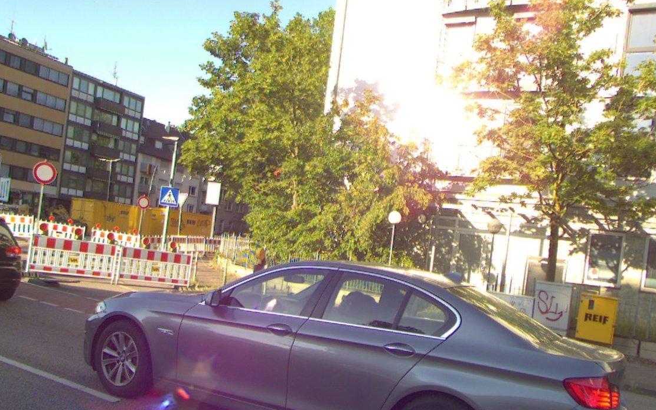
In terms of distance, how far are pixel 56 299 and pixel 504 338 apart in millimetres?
9863

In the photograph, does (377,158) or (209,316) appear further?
(377,158)

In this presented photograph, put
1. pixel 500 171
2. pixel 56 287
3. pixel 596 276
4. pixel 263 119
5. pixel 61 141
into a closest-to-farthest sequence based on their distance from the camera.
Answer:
pixel 56 287, pixel 500 171, pixel 596 276, pixel 263 119, pixel 61 141

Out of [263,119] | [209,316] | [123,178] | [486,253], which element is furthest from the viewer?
[123,178]

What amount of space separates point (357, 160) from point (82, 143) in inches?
2421

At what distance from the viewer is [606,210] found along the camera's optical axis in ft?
51.0

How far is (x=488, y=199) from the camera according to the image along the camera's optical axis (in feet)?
64.6

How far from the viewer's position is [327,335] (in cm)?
419

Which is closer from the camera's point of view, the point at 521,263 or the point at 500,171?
the point at 500,171

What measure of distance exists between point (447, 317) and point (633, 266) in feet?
52.3

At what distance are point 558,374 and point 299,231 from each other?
49.4 ft

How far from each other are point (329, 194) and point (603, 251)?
343 inches

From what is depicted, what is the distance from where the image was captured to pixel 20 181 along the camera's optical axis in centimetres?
6366

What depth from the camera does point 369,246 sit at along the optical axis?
57.8ft

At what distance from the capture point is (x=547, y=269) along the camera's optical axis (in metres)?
16.6

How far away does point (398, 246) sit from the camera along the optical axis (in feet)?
60.6

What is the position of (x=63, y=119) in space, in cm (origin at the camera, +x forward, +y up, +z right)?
(6818, 956, -3089)

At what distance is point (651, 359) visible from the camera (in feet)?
40.7

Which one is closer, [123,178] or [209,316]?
[209,316]

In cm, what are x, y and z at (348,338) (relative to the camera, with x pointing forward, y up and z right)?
(414, -93, 15)

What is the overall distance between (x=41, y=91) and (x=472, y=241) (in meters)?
60.1

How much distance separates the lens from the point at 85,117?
7105cm

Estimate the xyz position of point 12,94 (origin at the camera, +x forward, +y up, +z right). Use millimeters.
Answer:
(62521, 11348, -33709)
